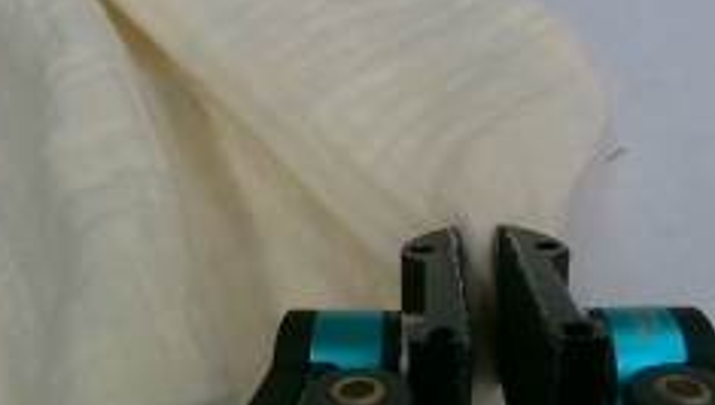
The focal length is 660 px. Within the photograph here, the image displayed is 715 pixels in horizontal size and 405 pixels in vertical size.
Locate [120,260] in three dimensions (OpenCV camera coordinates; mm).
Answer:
(-35, 9, 100)

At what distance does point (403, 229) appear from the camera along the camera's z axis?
0.350 ft

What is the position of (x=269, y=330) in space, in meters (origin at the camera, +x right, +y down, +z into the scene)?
(-0.014, 0.020, 0.104)

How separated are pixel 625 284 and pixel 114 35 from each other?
0.348 ft

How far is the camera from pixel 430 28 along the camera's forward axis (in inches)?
5.49

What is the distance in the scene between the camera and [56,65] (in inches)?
4.91

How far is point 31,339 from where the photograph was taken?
0.415ft

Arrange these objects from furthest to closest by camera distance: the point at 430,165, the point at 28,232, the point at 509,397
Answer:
the point at 28,232 > the point at 430,165 > the point at 509,397

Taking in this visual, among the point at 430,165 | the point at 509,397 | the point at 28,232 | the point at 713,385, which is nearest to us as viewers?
the point at 713,385

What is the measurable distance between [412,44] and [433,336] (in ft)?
0.250

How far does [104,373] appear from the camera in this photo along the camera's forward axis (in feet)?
0.306

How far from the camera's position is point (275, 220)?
0.388 ft

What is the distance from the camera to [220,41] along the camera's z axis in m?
0.134

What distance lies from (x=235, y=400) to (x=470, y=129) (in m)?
0.059

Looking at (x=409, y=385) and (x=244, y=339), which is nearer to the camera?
(x=409, y=385)

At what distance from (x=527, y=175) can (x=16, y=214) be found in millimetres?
102

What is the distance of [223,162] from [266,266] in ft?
0.087

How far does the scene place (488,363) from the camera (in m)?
0.093

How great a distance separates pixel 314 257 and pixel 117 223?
31 millimetres

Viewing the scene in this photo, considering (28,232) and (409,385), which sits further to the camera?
(28,232)

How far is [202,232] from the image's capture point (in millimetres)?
120

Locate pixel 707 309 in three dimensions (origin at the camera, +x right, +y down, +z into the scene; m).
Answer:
(0.062, 0.019, 0.111)

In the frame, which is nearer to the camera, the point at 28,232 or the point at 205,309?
the point at 205,309
